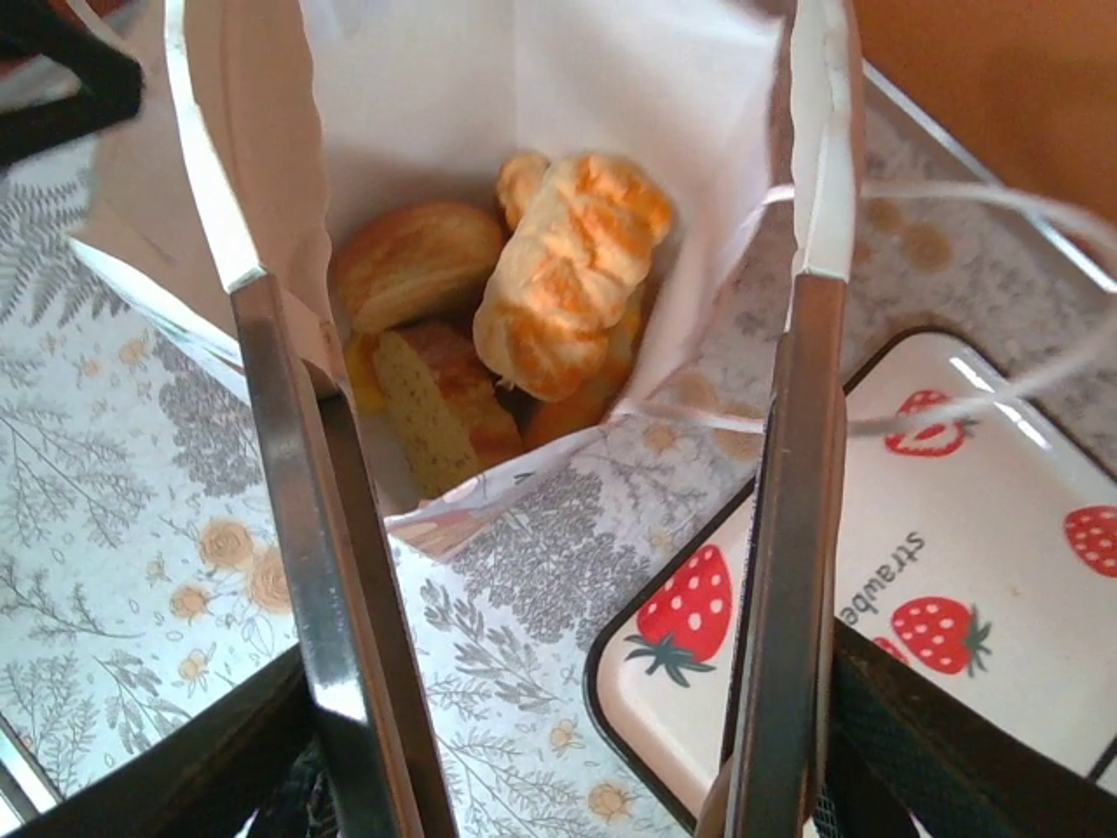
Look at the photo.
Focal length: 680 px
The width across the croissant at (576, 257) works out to 0.059 m.
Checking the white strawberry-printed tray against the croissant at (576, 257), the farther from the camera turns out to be the white strawberry-printed tray.
